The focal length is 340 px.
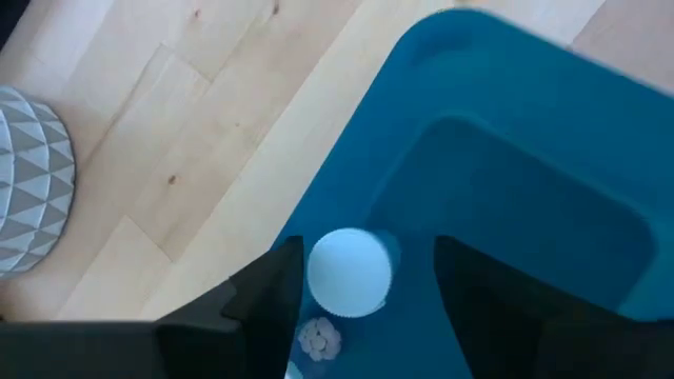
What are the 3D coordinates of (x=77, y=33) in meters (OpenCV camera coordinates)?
(-0.170, -0.104, 0.219)

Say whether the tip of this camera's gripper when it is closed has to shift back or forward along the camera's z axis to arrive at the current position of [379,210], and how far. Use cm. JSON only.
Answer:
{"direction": "forward", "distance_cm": 5.4}

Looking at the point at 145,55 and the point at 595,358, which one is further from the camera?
the point at 145,55

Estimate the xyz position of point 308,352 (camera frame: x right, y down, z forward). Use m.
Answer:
(-0.015, 0.075, 0.161)

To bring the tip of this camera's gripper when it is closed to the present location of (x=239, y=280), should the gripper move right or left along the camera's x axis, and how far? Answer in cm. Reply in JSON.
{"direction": "left", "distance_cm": 3.2}

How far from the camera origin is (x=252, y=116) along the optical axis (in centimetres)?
18.4

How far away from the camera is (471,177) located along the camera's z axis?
0.506ft

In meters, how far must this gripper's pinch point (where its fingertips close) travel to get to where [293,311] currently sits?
0.031

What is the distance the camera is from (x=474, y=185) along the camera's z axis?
0.504ft

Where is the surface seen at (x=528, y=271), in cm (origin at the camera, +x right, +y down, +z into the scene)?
(8.1, 3.4, 14.6)

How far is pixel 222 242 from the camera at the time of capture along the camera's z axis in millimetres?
184

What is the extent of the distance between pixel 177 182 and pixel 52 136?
0.085 meters

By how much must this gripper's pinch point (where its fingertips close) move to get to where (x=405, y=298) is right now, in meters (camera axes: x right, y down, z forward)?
(0.021, 0.030, 0.049)

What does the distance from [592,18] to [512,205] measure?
88mm

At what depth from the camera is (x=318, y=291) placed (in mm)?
103

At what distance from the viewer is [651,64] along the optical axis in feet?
0.461

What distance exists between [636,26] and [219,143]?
0.202 meters

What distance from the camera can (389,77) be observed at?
0.340ft

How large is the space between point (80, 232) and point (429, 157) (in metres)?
0.212

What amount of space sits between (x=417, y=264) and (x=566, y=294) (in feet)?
0.301

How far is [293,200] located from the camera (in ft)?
0.575

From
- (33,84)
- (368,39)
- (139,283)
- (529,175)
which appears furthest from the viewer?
(33,84)

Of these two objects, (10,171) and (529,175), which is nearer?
(529,175)

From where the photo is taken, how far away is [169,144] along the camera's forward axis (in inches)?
7.74

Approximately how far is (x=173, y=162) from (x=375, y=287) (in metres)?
0.150

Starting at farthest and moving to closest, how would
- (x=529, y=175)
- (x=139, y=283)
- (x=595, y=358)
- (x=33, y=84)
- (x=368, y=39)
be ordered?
(x=33, y=84), (x=139, y=283), (x=368, y=39), (x=529, y=175), (x=595, y=358)

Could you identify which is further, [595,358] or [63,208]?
[63,208]
